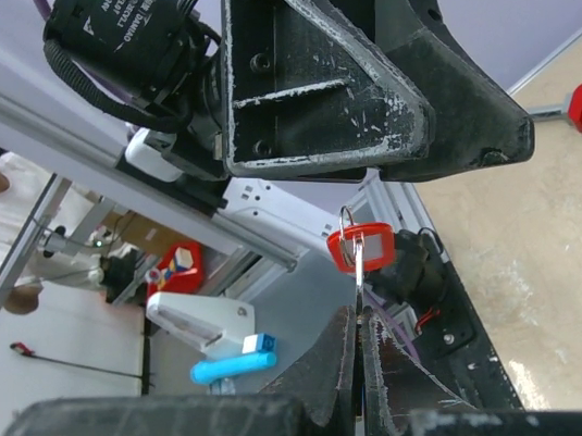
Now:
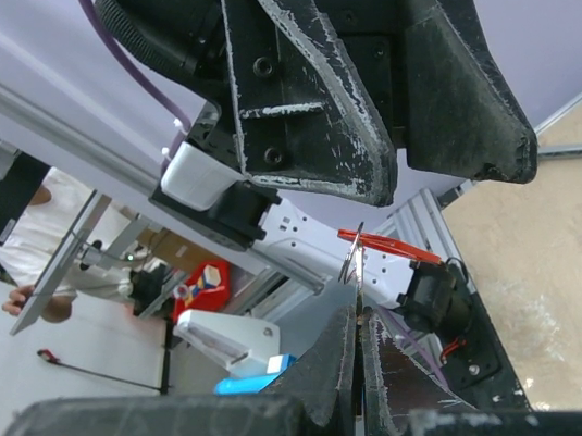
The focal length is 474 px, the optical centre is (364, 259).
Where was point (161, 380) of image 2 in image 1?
[142, 367]
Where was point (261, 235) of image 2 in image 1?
[223, 203]
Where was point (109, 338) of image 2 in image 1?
[85, 328]
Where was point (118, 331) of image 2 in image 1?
[93, 320]
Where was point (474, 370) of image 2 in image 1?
[449, 339]
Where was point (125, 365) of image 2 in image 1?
[104, 355]
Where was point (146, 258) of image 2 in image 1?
[114, 243]
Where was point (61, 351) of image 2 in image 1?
[35, 344]
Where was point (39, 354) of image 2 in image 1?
[12, 348]
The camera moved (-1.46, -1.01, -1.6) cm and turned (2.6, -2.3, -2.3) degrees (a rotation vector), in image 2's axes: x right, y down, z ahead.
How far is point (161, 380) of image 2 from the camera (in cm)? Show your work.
Same point in image 1: (142, 367)
Lens distortion: small
Without the rotation = (142, 367) rotated by (-2.6, 2.3, 2.3) degrees = (158, 379)
Disparity in x = 158 - 161 = -3 px, too small to triangulate
Depth by eye: about 290.2 cm
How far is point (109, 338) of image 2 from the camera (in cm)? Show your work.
Same point in image 1: (85, 328)
Lens distortion: small
Without the rotation = (85, 328) rotated by (-2.6, 2.3, 2.3) degrees = (105, 338)
Disparity in x = 105 - 109 = -4 px, too small to triangulate
Depth by eye: about 279.7 cm
